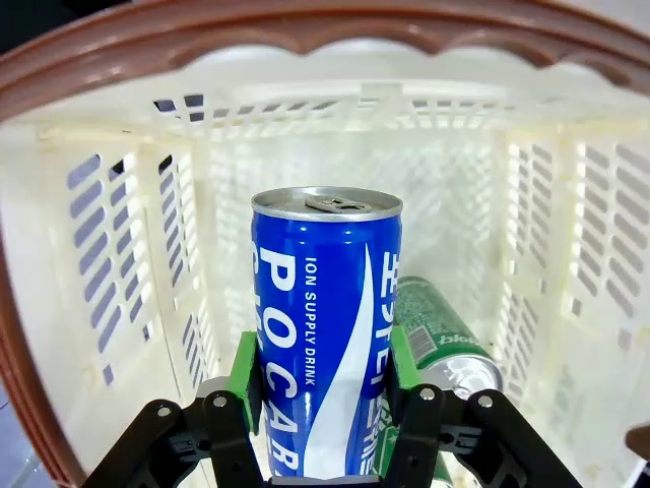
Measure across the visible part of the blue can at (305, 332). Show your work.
True size ~ 4.5 cm
Edges: (258, 332), (390, 332)
Size in pixels = 390 - 258 = 132 px
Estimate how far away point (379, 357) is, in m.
0.121
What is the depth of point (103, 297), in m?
0.134
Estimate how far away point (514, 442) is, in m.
0.078
